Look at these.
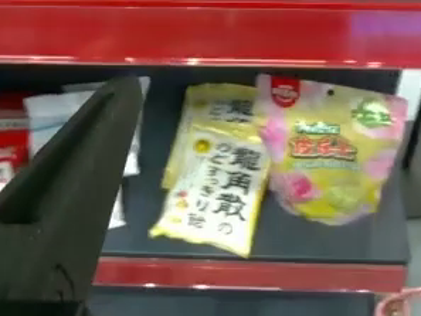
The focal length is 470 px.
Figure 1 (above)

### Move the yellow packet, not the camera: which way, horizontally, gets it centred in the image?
left

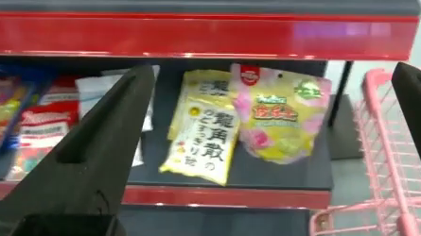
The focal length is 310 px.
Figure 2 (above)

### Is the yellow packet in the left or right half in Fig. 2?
right

